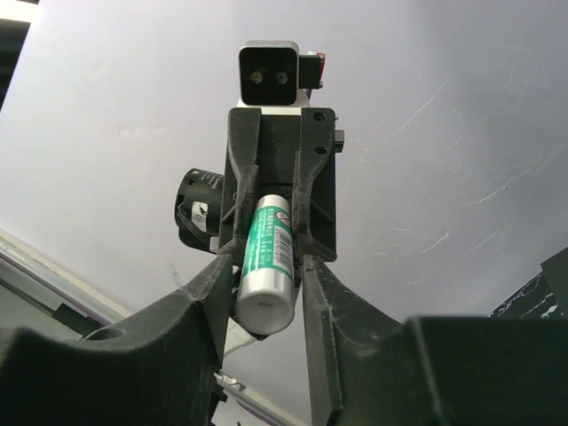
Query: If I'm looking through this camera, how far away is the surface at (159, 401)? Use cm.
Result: 6.7 cm
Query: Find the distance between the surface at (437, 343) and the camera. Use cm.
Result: 3.7 cm
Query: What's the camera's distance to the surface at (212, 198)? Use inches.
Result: 12.9 in
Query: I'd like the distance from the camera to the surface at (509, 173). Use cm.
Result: 62.5 cm
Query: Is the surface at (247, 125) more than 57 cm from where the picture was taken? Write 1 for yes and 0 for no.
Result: 0
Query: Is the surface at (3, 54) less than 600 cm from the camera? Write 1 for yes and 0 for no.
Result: 1
